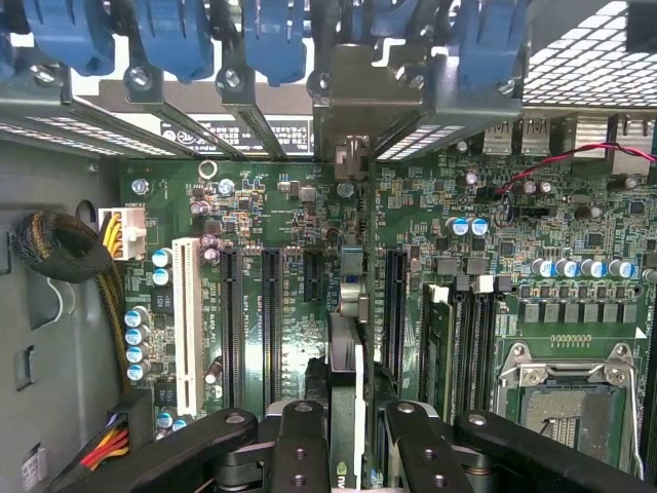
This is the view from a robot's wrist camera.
Out of the gpu located at (345, 406) and the blue clips located at (274, 35), which one is the farther away? gpu
Where along the depth axis is the spot at pixel (624, 215), counting from the camera? Measure in inches. Leave out the unit. 8
Would you say the spot at pixel (609, 392) lies more than 6.2 inches from where the camera is? Return a boolean. True
Distance of the blue clips located at (274, 35) relative to the gpu located at (345, 406)? Measure in inches. Leave out the unit. 4
need distance the spot at pixel (518, 108) to the spot at pixel (471, 142)
Measure in inches. Leave out the unit. 4
